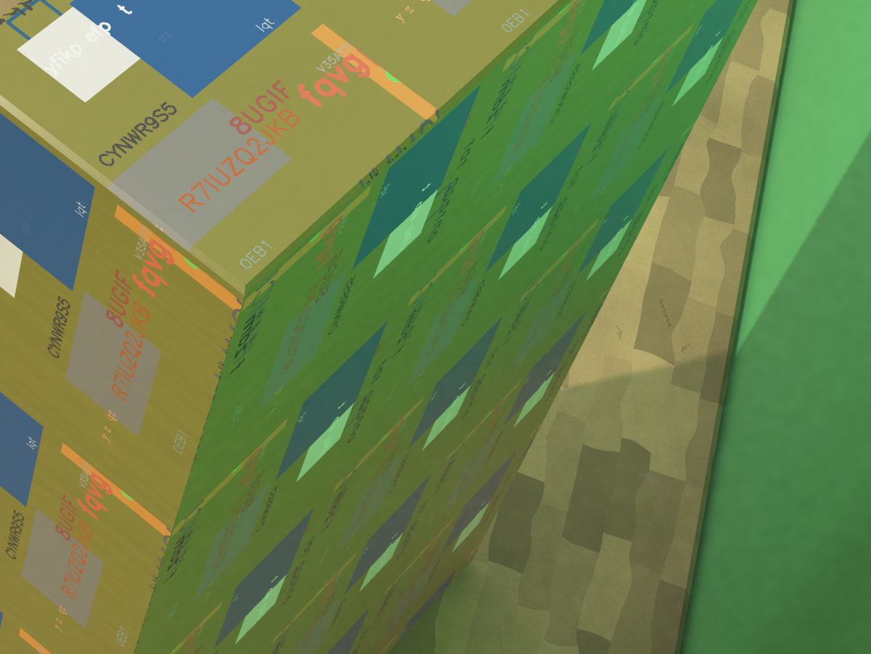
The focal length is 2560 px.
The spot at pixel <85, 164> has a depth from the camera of 34.5cm.
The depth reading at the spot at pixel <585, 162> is 47.7cm.
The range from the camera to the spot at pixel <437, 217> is 40.5cm.
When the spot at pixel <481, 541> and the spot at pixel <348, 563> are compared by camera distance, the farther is the spot at pixel <481, 541>.
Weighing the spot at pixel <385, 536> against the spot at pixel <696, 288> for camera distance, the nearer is the spot at pixel <385, 536>.
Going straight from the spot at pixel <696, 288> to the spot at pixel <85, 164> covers 45.3cm.
